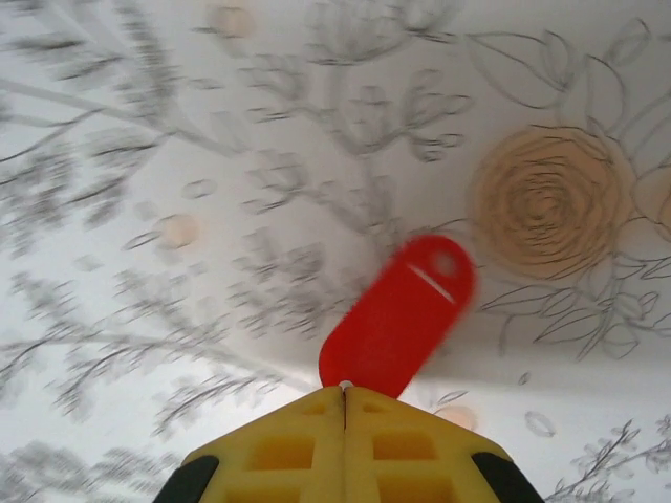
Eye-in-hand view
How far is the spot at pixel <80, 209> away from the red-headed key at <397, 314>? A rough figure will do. ~4 inches
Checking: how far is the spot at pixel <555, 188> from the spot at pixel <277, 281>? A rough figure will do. ~3 inches
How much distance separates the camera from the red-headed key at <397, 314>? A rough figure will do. ~4 inches
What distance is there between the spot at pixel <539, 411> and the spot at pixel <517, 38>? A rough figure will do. ~4 inches
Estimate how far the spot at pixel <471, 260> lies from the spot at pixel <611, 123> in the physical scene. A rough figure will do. ~2 inches
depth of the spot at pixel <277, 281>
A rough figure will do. ~4 inches
